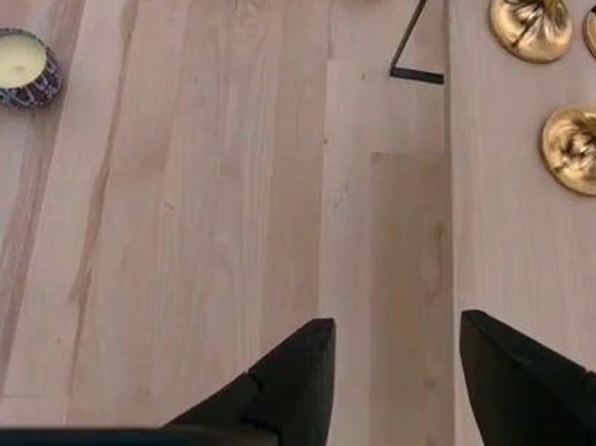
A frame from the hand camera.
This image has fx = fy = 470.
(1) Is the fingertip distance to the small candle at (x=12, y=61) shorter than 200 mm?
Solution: Nope.
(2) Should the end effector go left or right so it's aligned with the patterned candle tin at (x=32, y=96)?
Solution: Left.
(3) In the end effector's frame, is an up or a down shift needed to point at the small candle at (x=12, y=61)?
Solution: Up.
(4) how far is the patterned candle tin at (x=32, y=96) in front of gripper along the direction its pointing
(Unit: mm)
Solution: 318 mm.
